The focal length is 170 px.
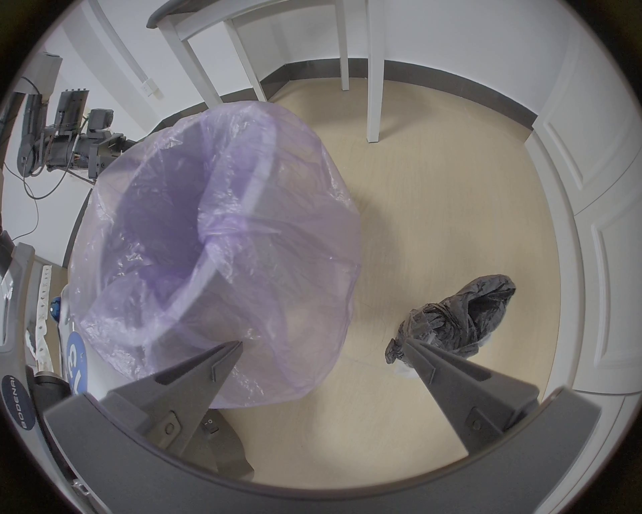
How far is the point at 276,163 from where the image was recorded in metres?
0.09

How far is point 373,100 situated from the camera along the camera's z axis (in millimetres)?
282

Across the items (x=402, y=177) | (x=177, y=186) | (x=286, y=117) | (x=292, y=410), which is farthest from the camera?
(x=402, y=177)

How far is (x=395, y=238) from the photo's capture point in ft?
1.01

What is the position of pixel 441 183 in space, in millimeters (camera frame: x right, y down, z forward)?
(274, -168, 325)

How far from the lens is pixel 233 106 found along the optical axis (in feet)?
0.40

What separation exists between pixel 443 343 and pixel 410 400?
0.17 meters

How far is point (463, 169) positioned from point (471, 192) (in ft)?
0.25

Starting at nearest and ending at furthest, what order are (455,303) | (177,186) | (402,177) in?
1. (455,303)
2. (177,186)
3. (402,177)

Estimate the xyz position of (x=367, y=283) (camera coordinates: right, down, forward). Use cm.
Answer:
(8.1, 4.4, 29.1)

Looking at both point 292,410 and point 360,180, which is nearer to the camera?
point 292,410

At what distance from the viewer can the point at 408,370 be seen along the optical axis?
20.3cm

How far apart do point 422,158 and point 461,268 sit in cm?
27.9

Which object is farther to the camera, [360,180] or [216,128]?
[360,180]

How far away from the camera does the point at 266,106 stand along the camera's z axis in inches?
4.35

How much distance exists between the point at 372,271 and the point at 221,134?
0.29m

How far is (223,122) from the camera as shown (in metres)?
0.13

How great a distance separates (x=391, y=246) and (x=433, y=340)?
0.612 feet

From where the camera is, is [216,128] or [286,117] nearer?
[286,117]

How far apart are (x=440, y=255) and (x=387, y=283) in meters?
0.12

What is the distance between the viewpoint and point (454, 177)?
324mm

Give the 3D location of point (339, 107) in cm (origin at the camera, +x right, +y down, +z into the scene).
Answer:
(6.3, -49.8, 46.7)

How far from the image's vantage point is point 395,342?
0.19 metres
